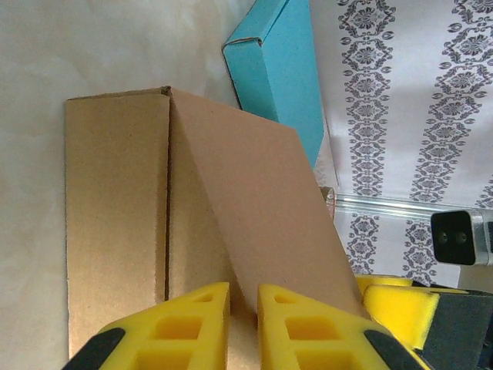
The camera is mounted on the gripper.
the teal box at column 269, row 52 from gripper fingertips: 19 centimetres
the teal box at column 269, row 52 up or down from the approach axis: up
